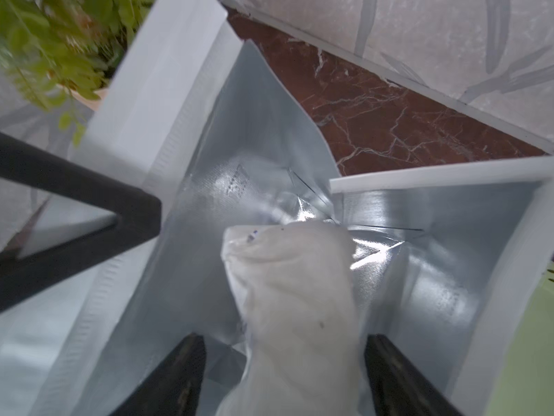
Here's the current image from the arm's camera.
**Question:** is the camera less than 3cm away from the spot at (520, 311)
**Answer:** no

**Question:** What's the camera depth reading for the spot at (101, 30), in cm?
**Answer:** 23.9

**Question:** Give me the depth of the spot at (455, 94). Answer in cm.
**Answer:** 39.5

